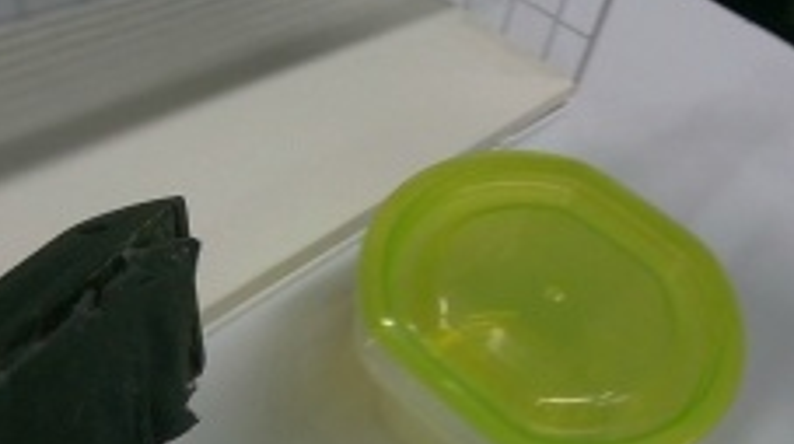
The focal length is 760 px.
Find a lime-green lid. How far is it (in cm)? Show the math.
Location: (547, 302)
Edge pixels: (415, 179), (695, 438)
Apparent size = sqrt((695 - 415)^2 + (438 - 179)^2) = 381 px
Physical size ≈ 9.9 cm
Distance = focal length * physical size / apparent size = 760 * 9.9 / 381 = 19.7 cm
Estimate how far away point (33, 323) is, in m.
0.06
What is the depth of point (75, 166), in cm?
25.0
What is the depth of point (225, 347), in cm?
23.3
